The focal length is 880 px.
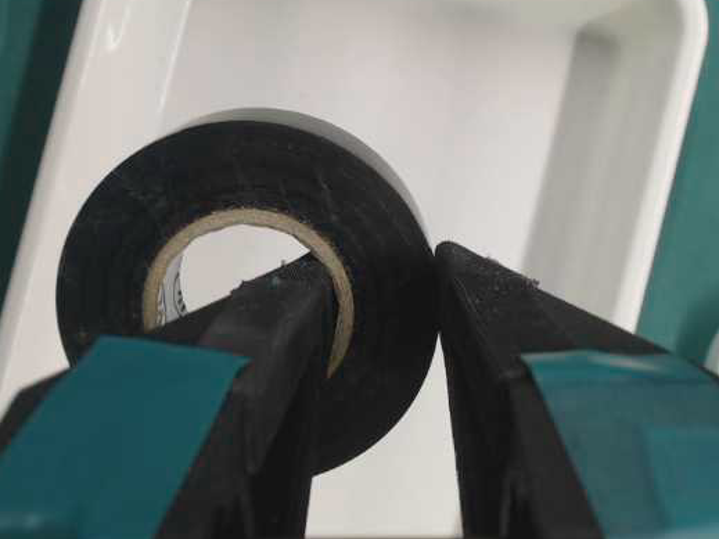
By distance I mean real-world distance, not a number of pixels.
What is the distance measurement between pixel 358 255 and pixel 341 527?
0.787 ft

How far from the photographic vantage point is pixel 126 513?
74 mm

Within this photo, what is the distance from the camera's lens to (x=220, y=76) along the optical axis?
0.36m

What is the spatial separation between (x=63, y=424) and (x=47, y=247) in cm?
26.2

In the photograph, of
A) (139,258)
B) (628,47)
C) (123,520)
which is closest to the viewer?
(123,520)

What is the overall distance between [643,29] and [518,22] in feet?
0.16

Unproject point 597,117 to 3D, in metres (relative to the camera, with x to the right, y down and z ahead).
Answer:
(0.096, -0.062, 0.353)

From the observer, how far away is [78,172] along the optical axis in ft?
1.11

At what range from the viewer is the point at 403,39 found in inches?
14.17

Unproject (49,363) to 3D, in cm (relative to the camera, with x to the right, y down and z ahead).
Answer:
(-12.1, 3.7, 34.6)

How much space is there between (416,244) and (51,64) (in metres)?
0.28

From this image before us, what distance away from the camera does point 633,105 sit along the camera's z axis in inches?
13.22

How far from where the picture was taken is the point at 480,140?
0.36 metres

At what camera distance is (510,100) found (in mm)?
357

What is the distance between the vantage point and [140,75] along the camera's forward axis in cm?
35.8

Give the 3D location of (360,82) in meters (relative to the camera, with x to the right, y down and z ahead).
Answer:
(0.001, -0.077, 0.361)

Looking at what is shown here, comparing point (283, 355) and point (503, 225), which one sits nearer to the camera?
point (283, 355)

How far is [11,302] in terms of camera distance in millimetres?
328

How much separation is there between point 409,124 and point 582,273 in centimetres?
9.2

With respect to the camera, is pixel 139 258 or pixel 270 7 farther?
pixel 270 7

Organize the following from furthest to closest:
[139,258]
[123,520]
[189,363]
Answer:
1. [139,258]
2. [189,363]
3. [123,520]

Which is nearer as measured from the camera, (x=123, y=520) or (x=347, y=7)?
(x=123, y=520)

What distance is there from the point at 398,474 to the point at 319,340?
235mm
